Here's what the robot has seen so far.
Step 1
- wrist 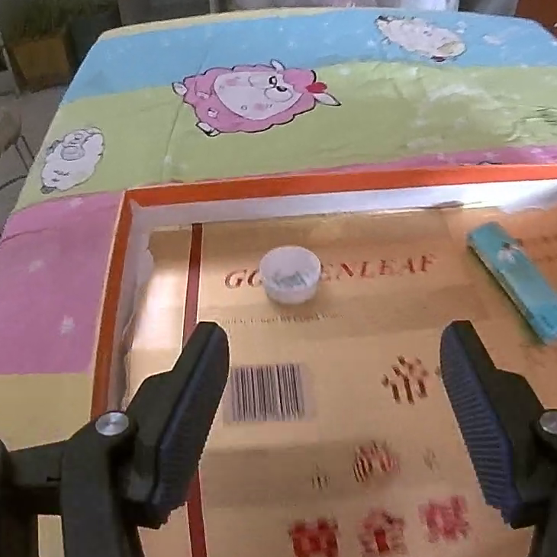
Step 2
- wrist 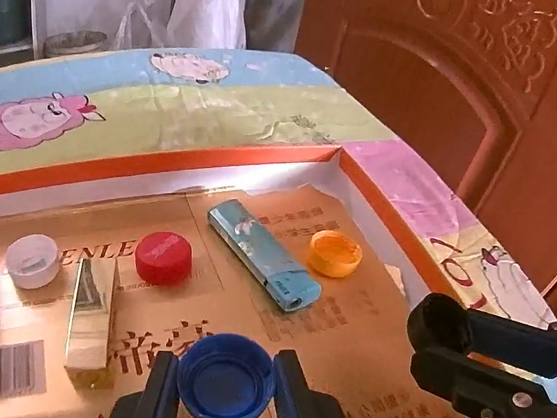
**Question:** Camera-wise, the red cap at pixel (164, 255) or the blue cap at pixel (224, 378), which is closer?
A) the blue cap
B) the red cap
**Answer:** A

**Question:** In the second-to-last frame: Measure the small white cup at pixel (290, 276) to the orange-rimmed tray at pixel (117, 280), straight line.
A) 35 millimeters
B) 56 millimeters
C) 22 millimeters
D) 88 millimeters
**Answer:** D

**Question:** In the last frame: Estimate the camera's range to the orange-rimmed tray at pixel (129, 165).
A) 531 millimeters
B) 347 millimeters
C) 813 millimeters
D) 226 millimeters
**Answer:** D

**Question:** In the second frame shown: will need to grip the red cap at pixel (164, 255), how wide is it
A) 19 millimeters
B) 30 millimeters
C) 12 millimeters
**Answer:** B

